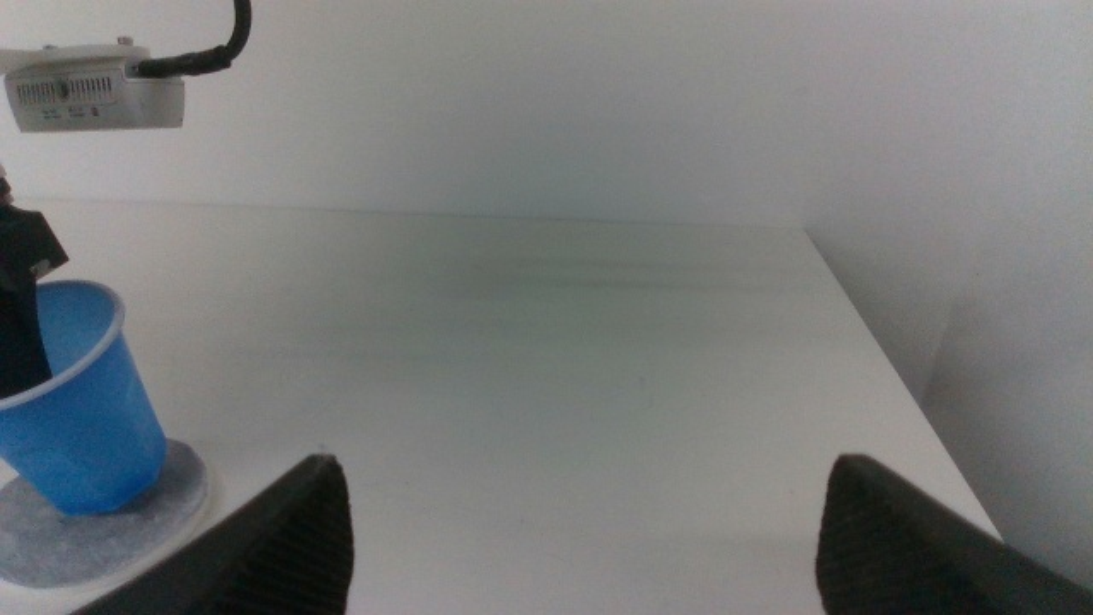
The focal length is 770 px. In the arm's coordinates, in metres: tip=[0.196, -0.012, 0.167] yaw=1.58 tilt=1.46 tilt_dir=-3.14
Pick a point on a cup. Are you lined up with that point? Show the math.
Cup: pixel (72, 402)
Where the gripper would land if it went straight down: below the image
Gap right in the image ≈ -0.187 m
Gap up in the image ≈ 0.158 m
Image right, in the arm's axes = (cos(yaw), sin(yaw)) = (cos(1.58), sin(1.58)) = (-0.009, 1.000)
Image up, in the arm's axes = (-sin(yaw), cos(yaw)) = (-1.000, -0.009)
Move = gap right × image right + gap up × image up = -0.187 × (-0.009, 1.000) + 0.158 × (-1.000, -0.009) = (-0.156, -0.188) m
Target = tip + move = (0.196, -0.012) + (-0.156, -0.188) = (0.040, -0.200) m
Length of the move = √((-0.156)² + (-0.188)²) = 0.244 m
Lined up (within 0.02 m)? 0.244 ≥ 0.02, so no
